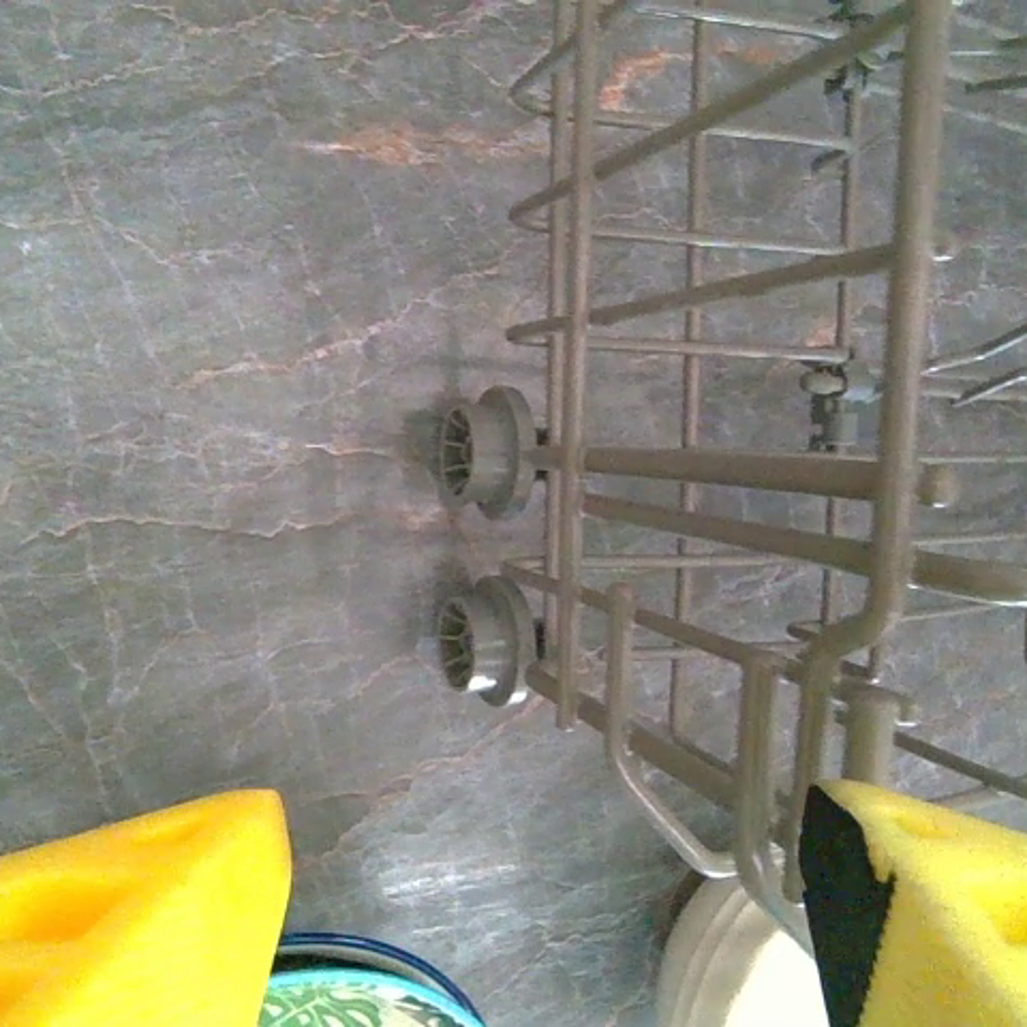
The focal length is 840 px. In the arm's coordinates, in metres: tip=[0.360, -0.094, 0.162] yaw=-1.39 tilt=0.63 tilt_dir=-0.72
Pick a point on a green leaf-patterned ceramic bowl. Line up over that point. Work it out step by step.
Green leaf-patterned ceramic bowl: pixel (334, 995)
Spot straight below the gripper: (271, 613)
Offset right in the picture ≈ -0.004 m
Offset up in the picture ≈ -0.069 m
Picture right, in the arm's axes = (cos(yaw), sin(yaw)) = (cos(-1.39), sin(-1.39)) = (0.180, -0.984)
Picture up, in the arm's axes = (-sin(yaw), cos(yaw)) = (0.984, 0.180)
Move = offset right × picture right + offset up × picture up = -0.004 × (0.180, -0.984) + (-0.069) × (0.984, 0.180) = (-0.069, -0.008) m
Target = tip + move = (0.360, -0.094) + (-0.069, -0.008) = (0.291, -0.102) m
Length of the move = √((-0.069)² + (-0.008)²) = 0.069 m
Lined up already (within 0.02 m)? 0.069 ≥ 0.02, so no
